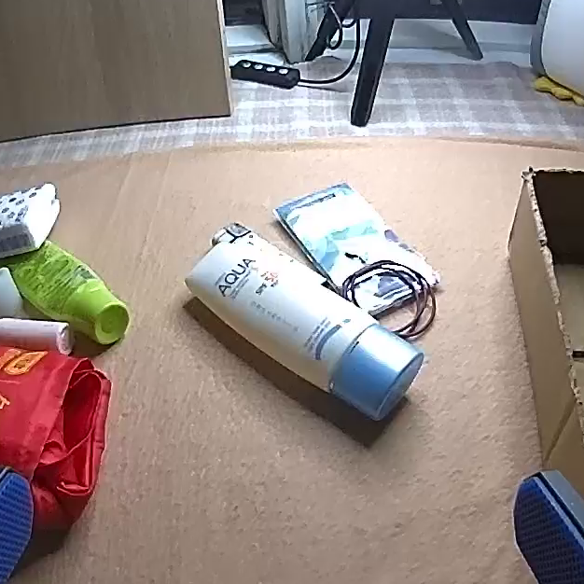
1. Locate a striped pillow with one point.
I can't see the striped pillow here.
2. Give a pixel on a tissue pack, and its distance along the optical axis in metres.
<5, 223>, 0.367 m
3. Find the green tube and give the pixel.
<68, 288>
